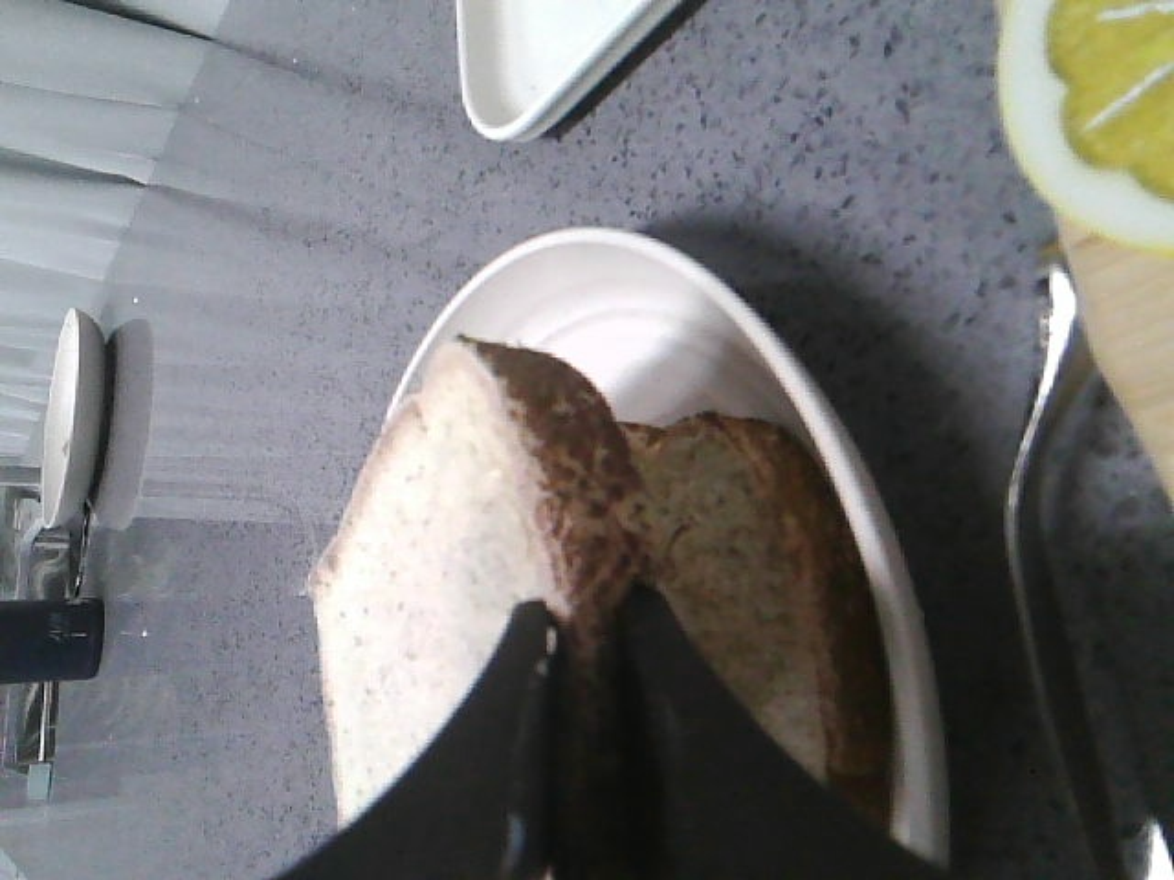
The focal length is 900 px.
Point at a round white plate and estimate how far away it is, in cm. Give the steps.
Location: (79, 365)
Edges: (61, 523), (87, 315)
Apparent size = √((87 - 61)² + (523 - 315)²) = 210 px
Real size ≈ 19.9 cm
Distance = focal length · real size / apparent size = 900 · 19.9 / 210 = 85.3 cm
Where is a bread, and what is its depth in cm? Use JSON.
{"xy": [756, 563], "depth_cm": 14.7}
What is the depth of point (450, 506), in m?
0.155
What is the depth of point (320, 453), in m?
0.383
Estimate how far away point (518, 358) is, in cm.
13.8
